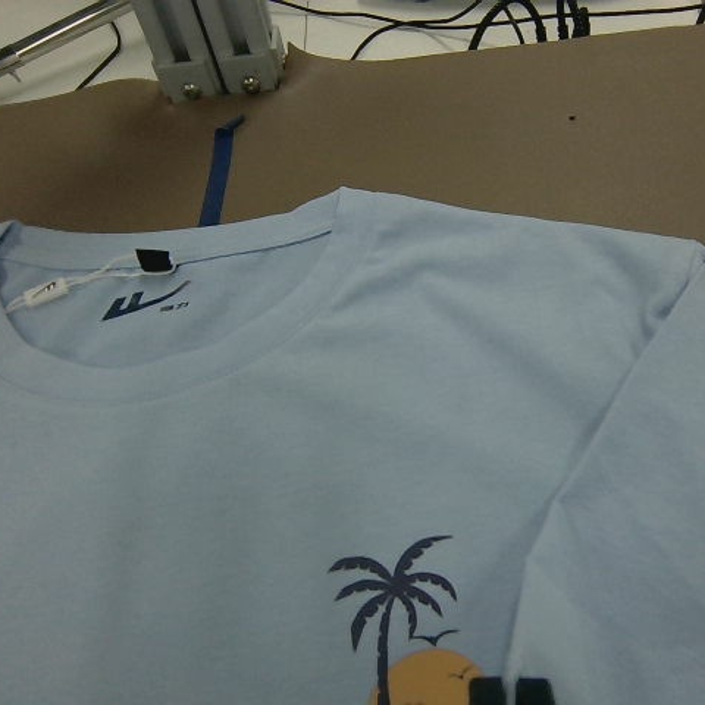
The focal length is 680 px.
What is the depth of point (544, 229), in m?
0.309
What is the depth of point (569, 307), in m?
0.281
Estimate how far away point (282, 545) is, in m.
0.226
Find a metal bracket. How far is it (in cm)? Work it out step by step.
Position in the image: (212, 47)
Endpoints: (152, 50), (284, 50)
Size in the image = 284 - 152 = 132 px
True size ≈ 6.9 cm
Depth = focal length * true size / size in the image = 680 * 6.9 / 132 = 35.5 cm
